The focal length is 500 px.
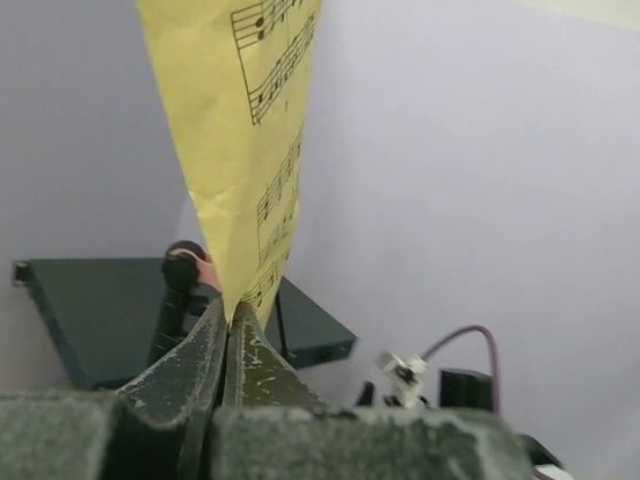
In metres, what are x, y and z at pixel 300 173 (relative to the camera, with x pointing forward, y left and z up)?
(0.966, 0.040, 0.127)

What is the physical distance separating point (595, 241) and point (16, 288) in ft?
2.991

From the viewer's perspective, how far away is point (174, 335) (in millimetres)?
395

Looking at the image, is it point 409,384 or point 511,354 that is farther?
point 511,354

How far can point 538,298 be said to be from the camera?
0.849m

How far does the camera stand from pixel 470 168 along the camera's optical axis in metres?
0.866

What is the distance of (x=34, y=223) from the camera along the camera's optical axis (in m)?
0.741

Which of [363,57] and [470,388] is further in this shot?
[363,57]

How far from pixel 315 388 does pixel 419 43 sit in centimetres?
66.5

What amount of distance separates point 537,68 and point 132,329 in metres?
0.718

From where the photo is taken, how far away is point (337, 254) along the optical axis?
957 millimetres

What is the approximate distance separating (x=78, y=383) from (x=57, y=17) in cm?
49.3

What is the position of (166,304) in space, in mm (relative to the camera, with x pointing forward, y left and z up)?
(388, 123, -52)

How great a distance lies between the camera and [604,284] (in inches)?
32.17

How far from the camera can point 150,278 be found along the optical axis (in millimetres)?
769

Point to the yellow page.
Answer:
(245, 99)

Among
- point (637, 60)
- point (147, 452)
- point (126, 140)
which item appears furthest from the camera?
point (126, 140)

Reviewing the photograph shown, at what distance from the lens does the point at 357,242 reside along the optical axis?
3.090ft
